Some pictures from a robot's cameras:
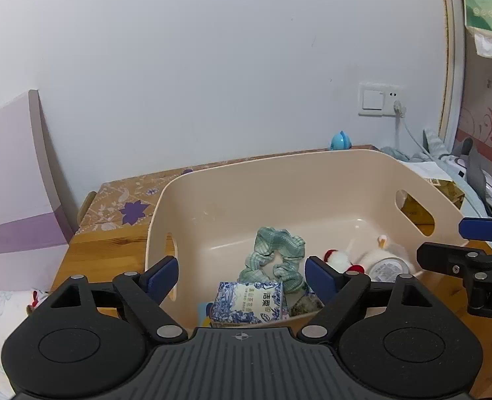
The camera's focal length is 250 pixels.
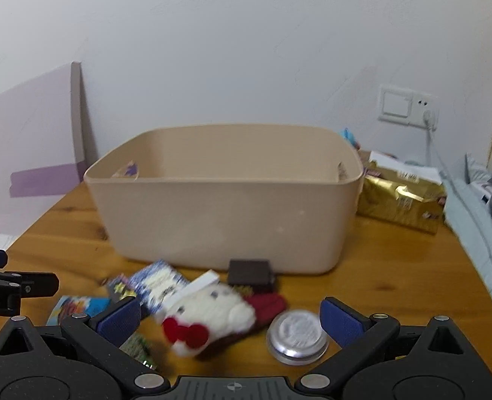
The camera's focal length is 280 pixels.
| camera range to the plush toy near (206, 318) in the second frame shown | 20.0 cm |
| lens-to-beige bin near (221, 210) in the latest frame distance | 25.1 cm |
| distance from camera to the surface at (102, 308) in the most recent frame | 23.3 cm |
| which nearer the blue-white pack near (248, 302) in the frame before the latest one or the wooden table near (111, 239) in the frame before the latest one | the blue-white pack |
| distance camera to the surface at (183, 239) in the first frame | 29.2 cm |
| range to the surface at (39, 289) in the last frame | 15.8 cm |
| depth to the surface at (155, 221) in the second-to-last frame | 21.6 cm |
